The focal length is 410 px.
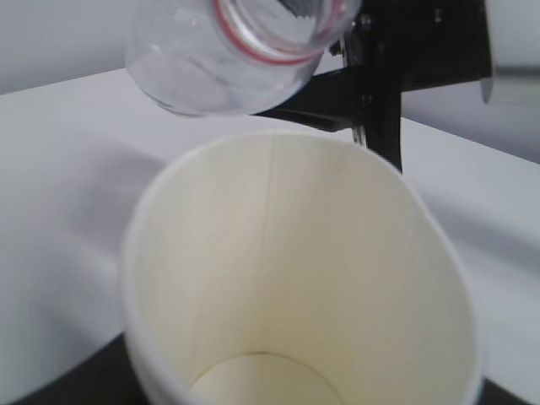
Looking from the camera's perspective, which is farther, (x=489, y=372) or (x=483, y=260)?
(x=483, y=260)

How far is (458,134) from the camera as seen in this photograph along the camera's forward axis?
2.020ft

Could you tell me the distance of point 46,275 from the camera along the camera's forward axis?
9.02 inches

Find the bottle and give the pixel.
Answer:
(228, 51)

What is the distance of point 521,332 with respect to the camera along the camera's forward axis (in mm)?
269

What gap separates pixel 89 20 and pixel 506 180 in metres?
0.51

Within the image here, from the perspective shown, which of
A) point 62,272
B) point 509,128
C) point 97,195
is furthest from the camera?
point 509,128

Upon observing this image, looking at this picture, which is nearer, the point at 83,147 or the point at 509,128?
the point at 83,147

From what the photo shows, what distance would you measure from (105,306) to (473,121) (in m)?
0.56

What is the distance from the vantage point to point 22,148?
329 mm

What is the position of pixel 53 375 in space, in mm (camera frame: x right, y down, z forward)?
(-95, 82, 183)

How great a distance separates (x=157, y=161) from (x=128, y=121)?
0.253ft

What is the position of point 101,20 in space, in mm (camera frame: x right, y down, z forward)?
(-195, -195, 486)

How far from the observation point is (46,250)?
245 millimetres

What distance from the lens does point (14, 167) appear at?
0.31 meters

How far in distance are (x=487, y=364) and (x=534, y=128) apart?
437mm

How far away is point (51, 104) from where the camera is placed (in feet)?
1.32

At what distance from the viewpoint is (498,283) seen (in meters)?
0.31
